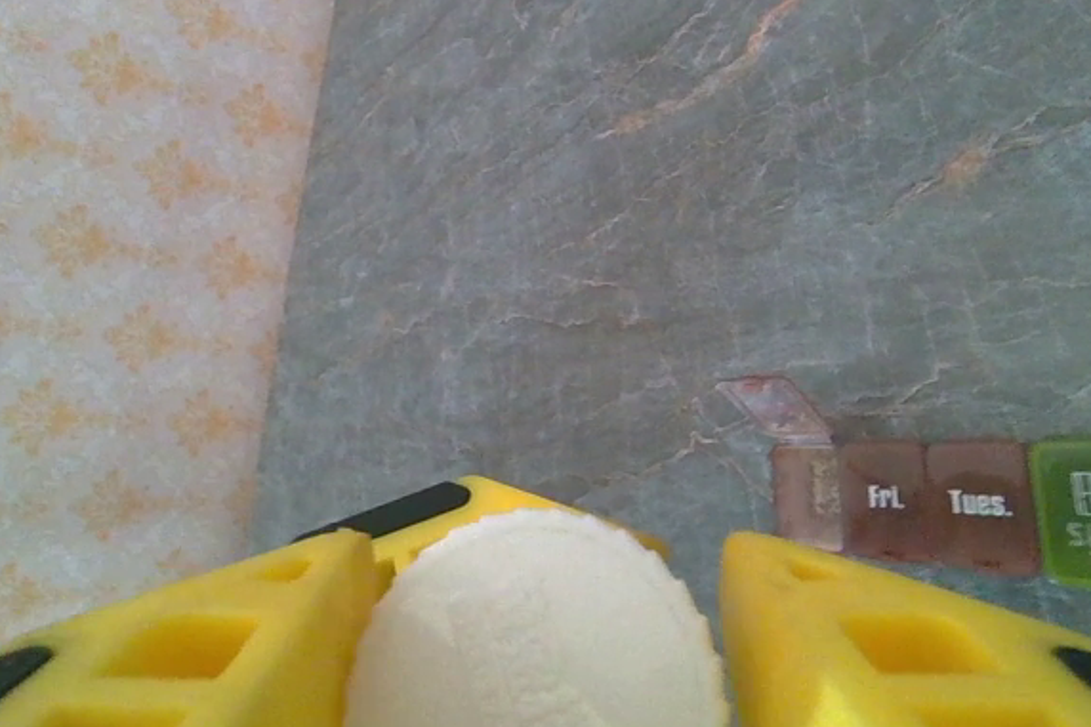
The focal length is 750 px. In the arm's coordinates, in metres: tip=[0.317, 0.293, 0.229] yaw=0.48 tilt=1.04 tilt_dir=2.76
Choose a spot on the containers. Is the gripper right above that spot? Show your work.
Containers: at (960, 504)
Going straight down, the gripper lands at: (550, 568)
Gap right in the picture ≈ -0.016 m, ignoring height (the point only appears right of the landing spot because of the viewpoint)
Gap up in the picture ≈ 0.004 m
Picture right, in the arm's axes = (cos(yaw), sin(yaw)) = (cos(0.48), sin(0.48)) = (0.887, 0.462)
Picture up, in the arm's axes = (-sin(yaw), cos(yaw)) = (-0.462, 0.887)
Move = gap right × picture right + gap up × picture up = -0.016 × (0.887, 0.462) + 0.004 × (-0.462, 0.887) = (-0.016, -0.004) m
New position = tip + move = (0.317, 0.293) + (-0.016, -0.004) = (0.301, 0.289) m
Distance to move = √((-0.016)² + (-0.004)²) = 0.016 m
Lined up (within 0.02 m)? 0.016 < 0.02, so yes
